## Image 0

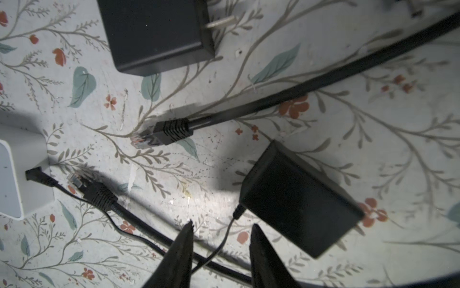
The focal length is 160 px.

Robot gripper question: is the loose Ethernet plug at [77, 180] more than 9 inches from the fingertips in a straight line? No.
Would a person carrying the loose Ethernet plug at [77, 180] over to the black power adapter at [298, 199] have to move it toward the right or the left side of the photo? Right.
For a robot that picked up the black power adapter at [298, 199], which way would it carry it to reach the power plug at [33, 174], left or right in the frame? Left.
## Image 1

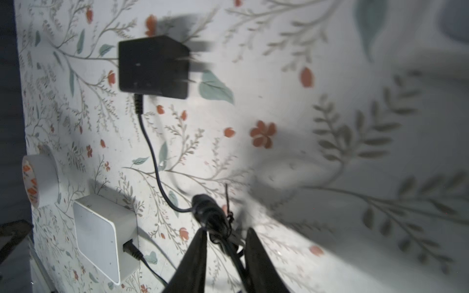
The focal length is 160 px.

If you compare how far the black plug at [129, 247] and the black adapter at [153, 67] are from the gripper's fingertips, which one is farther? The black plug.
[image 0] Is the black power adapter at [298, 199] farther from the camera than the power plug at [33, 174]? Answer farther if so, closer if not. Closer.
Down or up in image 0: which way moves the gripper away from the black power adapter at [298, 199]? Down.
